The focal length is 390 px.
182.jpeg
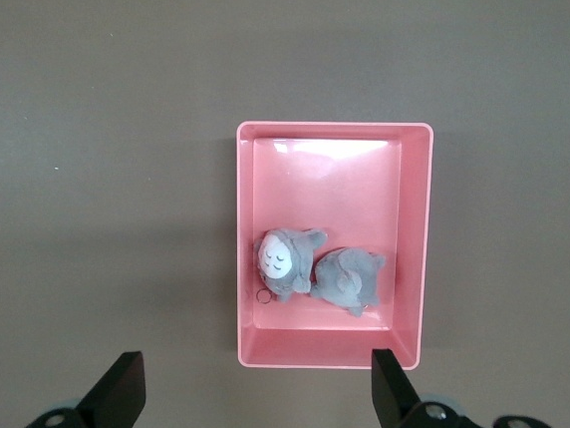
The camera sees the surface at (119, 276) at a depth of 60.4 cm.
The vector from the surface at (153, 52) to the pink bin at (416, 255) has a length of 47.0 cm.
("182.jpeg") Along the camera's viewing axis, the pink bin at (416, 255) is 51.3 cm out.
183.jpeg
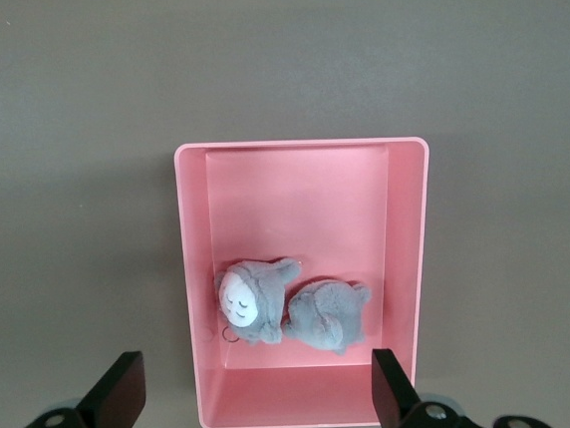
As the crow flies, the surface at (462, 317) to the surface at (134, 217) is 44.8 cm.
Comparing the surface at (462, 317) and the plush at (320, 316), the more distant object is the surface at (462, 317).
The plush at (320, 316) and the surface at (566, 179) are 34.8 cm apart.
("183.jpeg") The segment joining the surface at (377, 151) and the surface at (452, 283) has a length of 20.4 cm.
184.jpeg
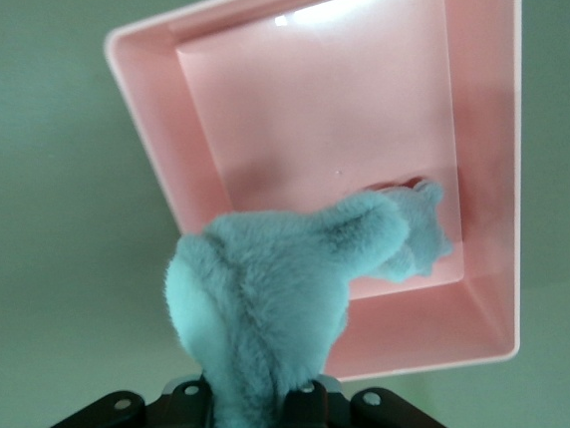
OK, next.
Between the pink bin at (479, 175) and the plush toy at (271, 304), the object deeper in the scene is the pink bin.
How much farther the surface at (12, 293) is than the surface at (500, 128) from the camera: 19.6 cm.
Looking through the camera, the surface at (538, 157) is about 34.9 cm away.
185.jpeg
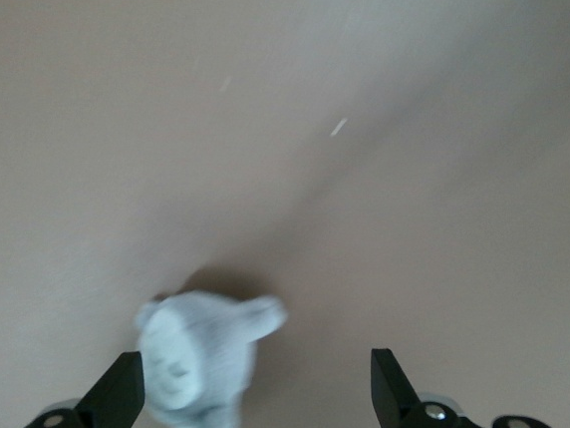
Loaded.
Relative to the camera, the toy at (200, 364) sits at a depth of 24.6 cm.
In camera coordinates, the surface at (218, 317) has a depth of 26.4 cm.
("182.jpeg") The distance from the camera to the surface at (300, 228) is 58.9 cm.
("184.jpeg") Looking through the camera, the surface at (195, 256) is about 13.4 cm away.
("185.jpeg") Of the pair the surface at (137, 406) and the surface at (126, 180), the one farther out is the surface at (126, 180).
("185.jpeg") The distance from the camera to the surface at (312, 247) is 29.7 cm.
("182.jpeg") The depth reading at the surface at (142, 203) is 58.8 cm.
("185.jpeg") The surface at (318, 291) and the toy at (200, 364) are 10.6 cm apart.
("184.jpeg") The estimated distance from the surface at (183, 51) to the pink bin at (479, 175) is 26.7 cm.
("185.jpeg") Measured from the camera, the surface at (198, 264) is 29.9 cm away.
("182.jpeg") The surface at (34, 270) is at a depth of 60.5 cm.
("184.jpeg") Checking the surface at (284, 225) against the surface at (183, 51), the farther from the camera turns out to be the surface at (183, 51).
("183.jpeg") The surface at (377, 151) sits 46.1 cm from the camera.
